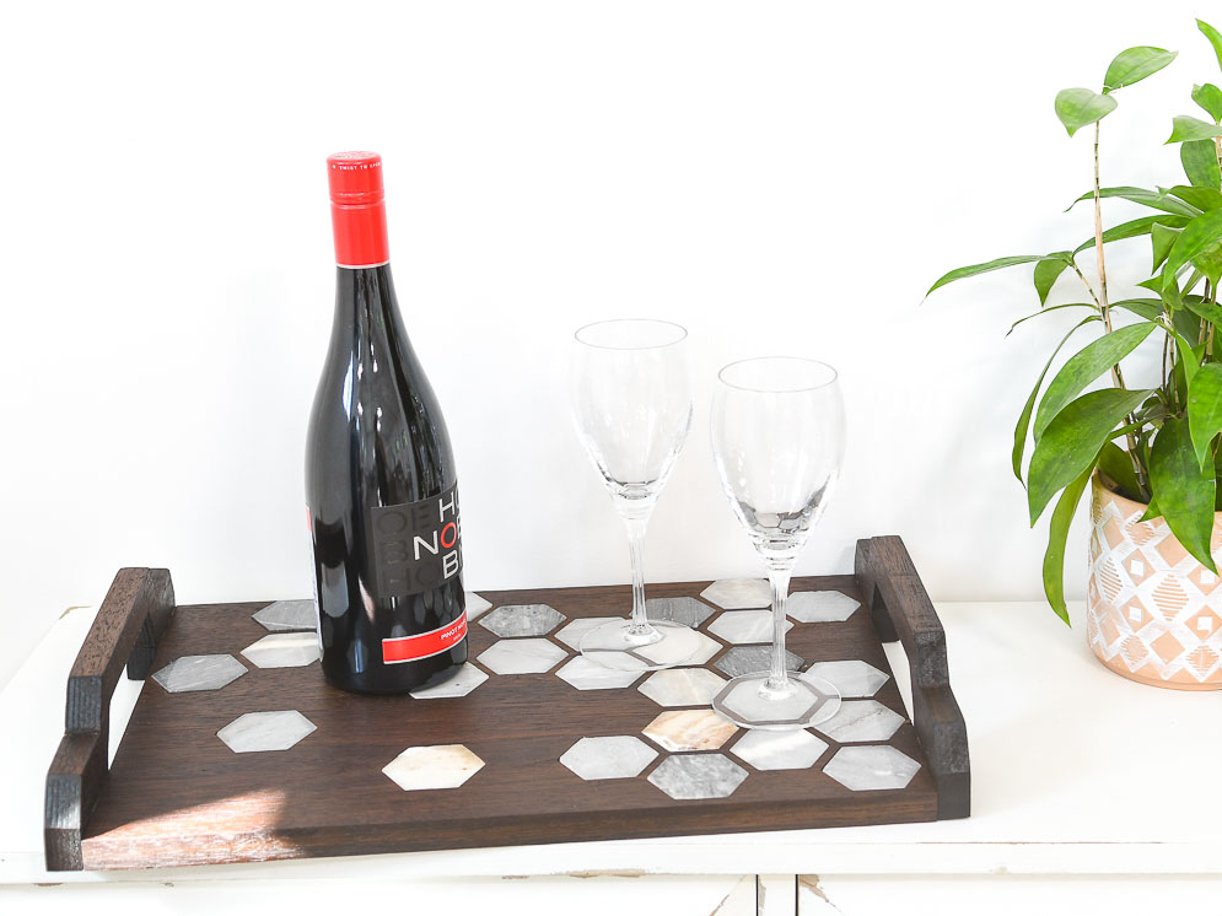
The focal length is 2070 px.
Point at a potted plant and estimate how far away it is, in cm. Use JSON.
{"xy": [1180, 421], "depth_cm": 116.8}
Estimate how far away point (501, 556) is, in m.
1.345
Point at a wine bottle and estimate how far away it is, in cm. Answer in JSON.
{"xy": [377, 470], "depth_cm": 116.3}
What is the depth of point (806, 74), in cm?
123.9
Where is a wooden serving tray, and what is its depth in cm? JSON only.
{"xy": [488, 721], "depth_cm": 115.3}
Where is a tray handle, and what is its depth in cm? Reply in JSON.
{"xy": [93, 702], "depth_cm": 109.7}
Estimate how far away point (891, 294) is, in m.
1.287
